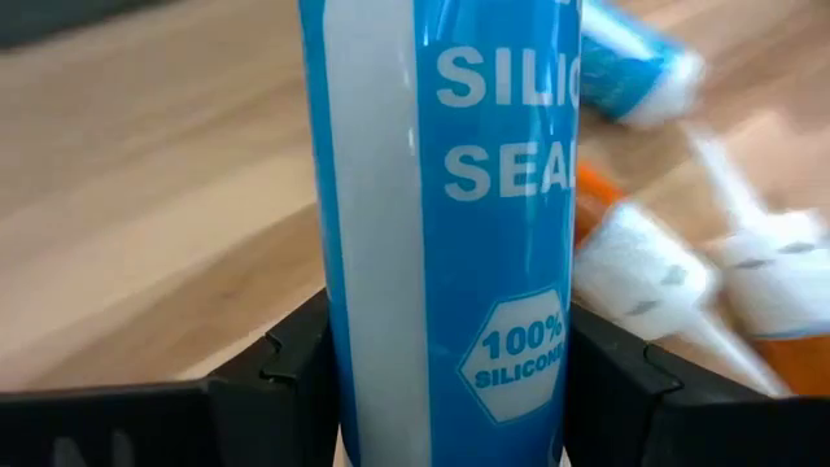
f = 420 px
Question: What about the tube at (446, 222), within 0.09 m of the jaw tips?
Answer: yes

